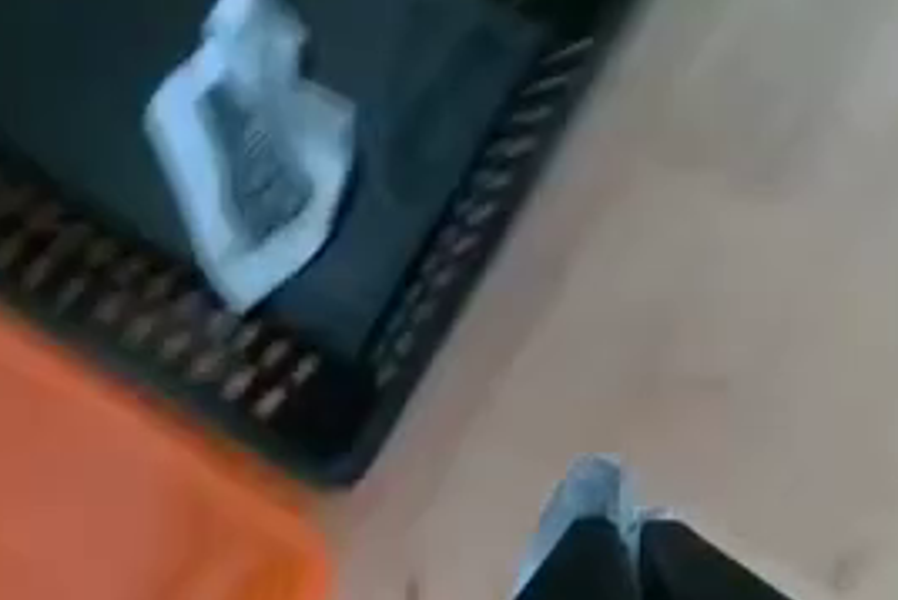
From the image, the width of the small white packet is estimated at 3.8 cm.
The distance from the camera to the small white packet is 22.2 cm.
